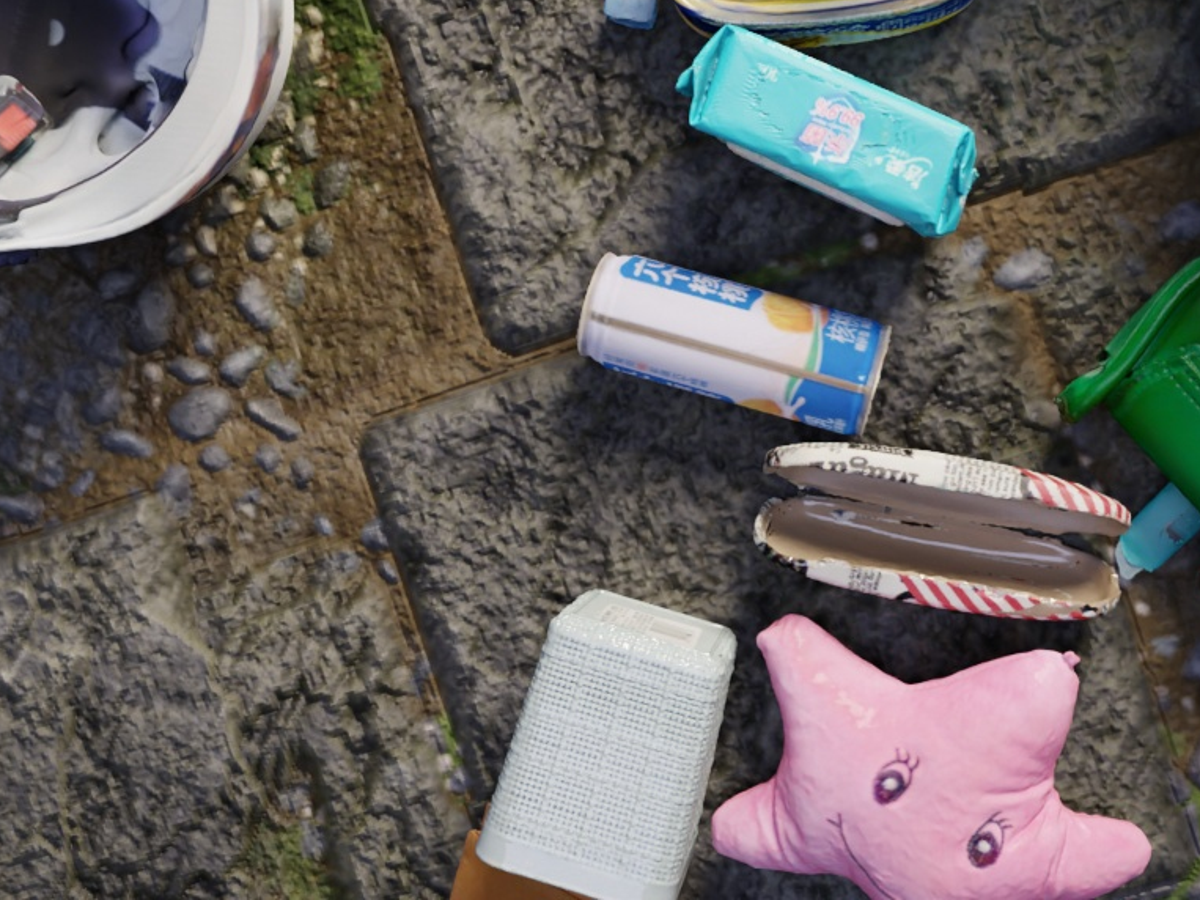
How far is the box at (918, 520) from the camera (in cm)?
64.0
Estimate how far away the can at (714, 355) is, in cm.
65.2
